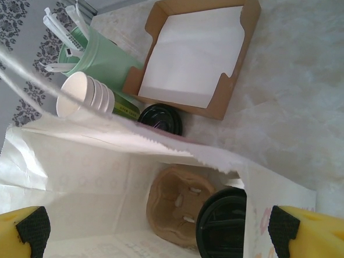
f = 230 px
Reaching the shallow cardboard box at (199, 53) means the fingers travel 7.7 cm to the right, 1.7 cm up and 37.5 cm forward.
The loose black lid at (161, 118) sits 32.8 cm from the gripper's fingertips.
